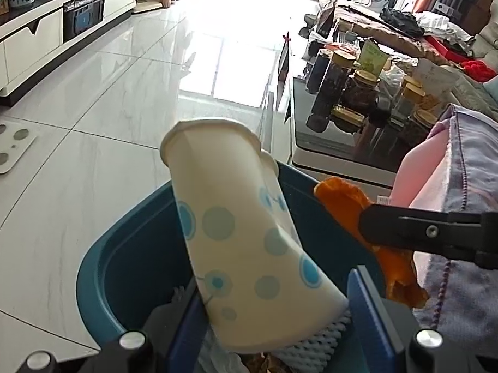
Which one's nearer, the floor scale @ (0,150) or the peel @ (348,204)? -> the peel
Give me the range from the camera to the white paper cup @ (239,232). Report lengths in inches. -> approximately 4.0 in
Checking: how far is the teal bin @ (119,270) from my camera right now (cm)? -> approximately 19.5 cm
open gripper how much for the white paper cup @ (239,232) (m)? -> approximately 0.037 m
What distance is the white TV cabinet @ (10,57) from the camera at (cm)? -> approximately 102.4 cm
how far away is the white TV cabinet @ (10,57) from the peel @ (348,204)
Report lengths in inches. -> approximately 64.0 in
